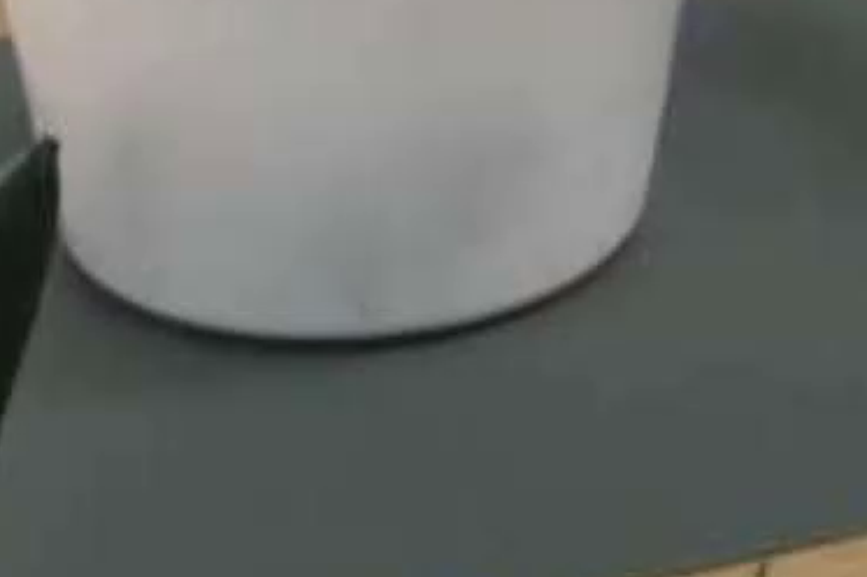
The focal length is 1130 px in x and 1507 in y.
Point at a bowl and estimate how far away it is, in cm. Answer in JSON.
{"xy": [347, 36], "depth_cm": 25.5}
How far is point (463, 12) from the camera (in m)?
0.26
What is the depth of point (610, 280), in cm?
32.1
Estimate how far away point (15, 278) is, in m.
0.12
